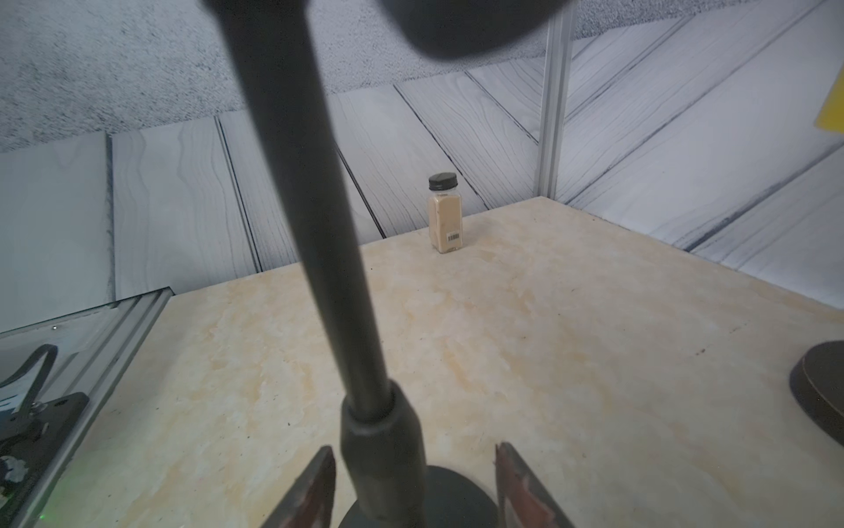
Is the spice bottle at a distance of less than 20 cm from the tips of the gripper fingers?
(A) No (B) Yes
A
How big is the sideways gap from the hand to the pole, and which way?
1.6 cm to the left
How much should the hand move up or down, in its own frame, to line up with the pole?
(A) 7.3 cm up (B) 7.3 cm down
A
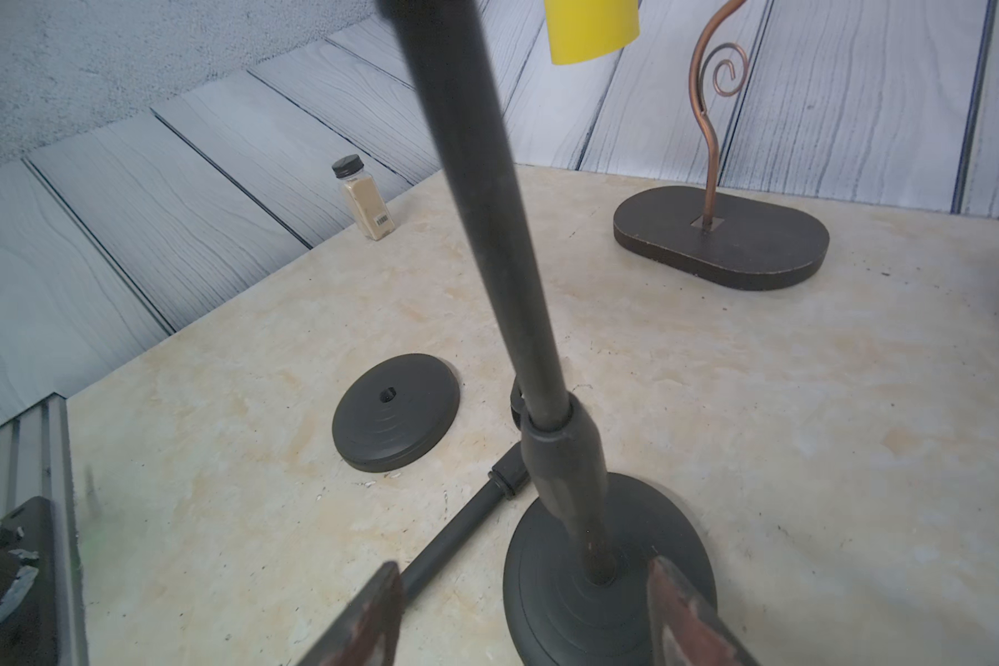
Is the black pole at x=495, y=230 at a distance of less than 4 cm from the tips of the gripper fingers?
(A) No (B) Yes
A
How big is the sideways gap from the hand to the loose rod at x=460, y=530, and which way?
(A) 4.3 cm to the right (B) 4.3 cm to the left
B
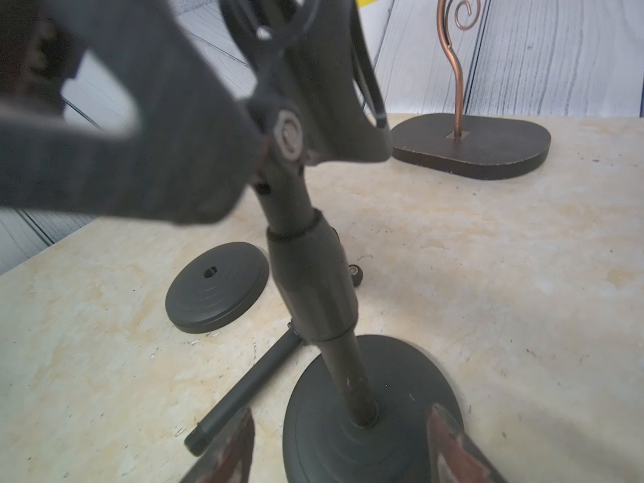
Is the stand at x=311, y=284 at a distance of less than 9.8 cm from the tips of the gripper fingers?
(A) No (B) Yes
B
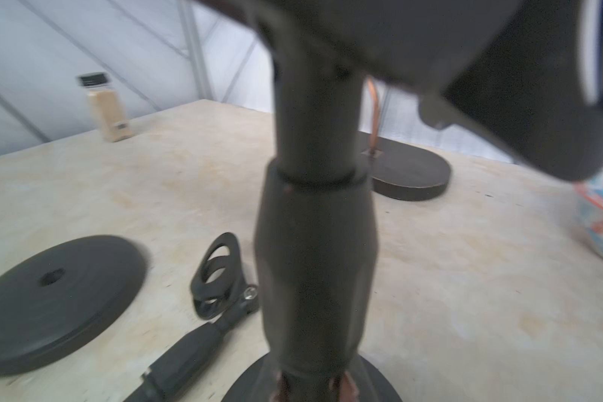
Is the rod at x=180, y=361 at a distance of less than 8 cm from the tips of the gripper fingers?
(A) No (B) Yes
A
